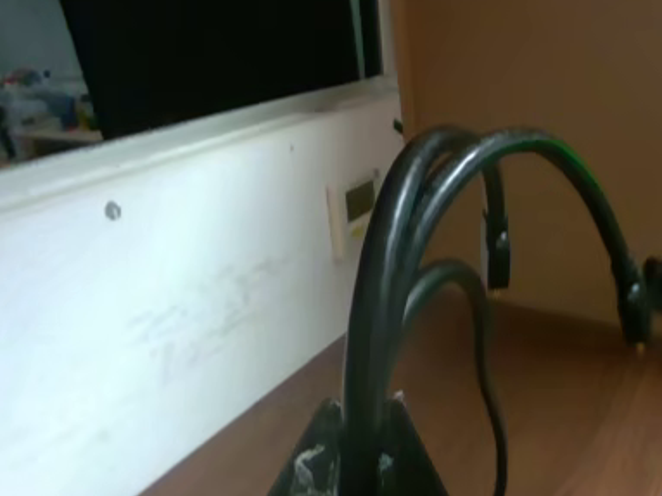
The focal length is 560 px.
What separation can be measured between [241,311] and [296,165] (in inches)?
8.62

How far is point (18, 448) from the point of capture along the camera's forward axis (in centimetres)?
56.4

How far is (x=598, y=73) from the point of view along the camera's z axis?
76.8 centimetres

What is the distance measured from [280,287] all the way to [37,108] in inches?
14.96

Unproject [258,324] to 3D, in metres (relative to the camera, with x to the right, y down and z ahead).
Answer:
(-0.099, 0.106, 0.796)

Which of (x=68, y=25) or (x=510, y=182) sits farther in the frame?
(x=510, y=182)

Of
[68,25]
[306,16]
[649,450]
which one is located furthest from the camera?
[306,16]

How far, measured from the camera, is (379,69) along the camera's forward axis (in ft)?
3.301

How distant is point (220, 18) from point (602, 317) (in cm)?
73.4

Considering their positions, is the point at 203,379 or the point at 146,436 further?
the point at 203,379

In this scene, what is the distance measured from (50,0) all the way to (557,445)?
2.456 feet

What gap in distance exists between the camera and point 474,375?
80.9 centimetres

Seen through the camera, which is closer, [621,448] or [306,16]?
[621,448]

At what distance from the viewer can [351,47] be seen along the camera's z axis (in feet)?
3.082

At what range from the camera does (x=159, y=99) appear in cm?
67.6

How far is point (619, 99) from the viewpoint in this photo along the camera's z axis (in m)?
0.762

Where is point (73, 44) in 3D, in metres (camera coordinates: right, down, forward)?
(-0.269, -0.214, 0.599)

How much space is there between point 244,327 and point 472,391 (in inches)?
12.94

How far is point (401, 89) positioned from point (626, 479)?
69.5 centimetres

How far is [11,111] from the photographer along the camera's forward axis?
0.579 meters

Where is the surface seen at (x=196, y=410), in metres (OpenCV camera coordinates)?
(-0.169, 0.206, 0.730)

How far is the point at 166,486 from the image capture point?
68.9 cm

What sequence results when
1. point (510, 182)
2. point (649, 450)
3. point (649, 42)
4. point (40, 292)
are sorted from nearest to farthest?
point (40, 292) < point (649, 450) < point (649, 42) < point (510, 182)
